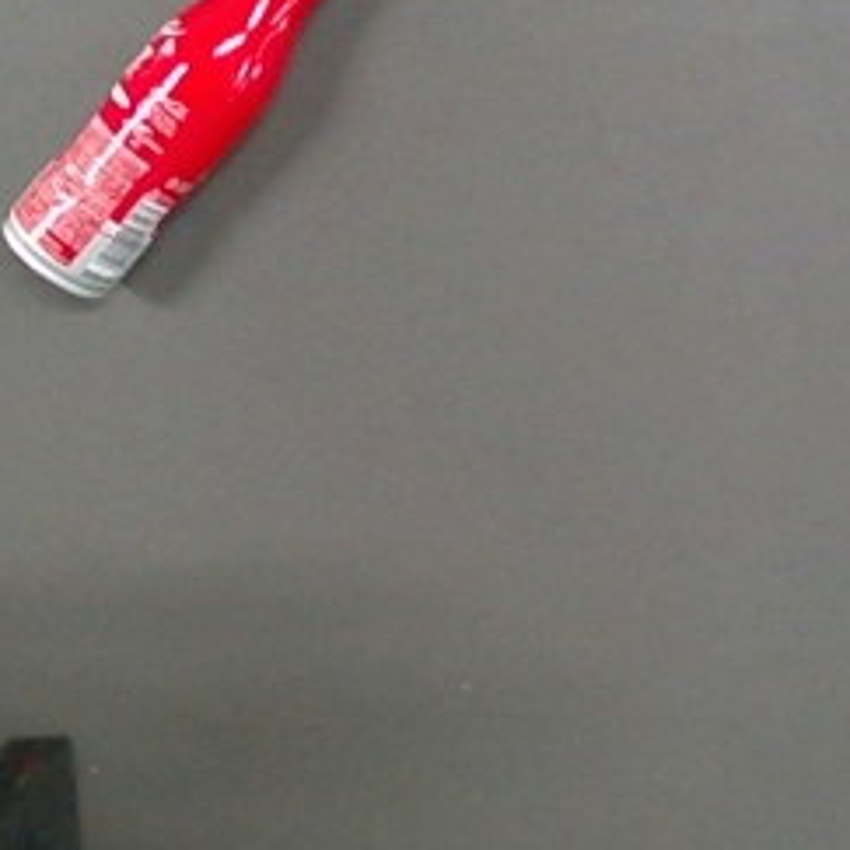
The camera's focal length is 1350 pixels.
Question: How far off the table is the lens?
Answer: Around 59.4cm.

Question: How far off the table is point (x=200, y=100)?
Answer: Around 5.0cm.

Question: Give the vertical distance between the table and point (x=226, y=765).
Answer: Around 0.0cm.

